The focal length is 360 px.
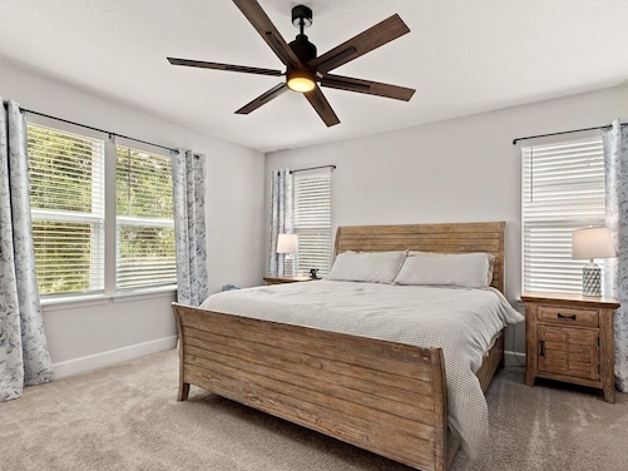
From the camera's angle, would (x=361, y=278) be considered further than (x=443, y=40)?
Yes

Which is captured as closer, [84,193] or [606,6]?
[606,6]

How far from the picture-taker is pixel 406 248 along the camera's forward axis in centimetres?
397

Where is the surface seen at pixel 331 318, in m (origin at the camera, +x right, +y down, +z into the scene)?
(0.10, 0.47, 1.99)

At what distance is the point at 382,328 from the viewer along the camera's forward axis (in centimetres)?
178

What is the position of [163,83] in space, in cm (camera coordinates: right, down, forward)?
(-129, -131, 323)

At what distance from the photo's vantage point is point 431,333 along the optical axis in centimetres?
165

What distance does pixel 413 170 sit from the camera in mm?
4135

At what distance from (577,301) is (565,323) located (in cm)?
20

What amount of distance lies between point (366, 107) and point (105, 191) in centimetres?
269

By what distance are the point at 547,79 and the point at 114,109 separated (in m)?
3.97

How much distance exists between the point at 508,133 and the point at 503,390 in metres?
2.44

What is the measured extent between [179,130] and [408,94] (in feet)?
9.67

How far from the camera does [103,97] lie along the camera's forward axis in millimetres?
3590

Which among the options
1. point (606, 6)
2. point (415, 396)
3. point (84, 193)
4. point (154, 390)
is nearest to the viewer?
point (415, 396)

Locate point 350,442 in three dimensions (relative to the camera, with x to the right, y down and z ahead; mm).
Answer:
(189, 1054, 1777)

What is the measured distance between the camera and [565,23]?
7.19 ft

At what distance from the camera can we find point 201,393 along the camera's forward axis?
2.79 m

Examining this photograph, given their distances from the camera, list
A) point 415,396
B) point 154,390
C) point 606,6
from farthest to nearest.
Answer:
point 154,390 → point 606,6 → point 415,396

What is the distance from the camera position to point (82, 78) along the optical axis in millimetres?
3202

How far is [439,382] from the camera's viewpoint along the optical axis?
149 centimetres

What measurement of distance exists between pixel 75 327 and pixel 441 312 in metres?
3.21
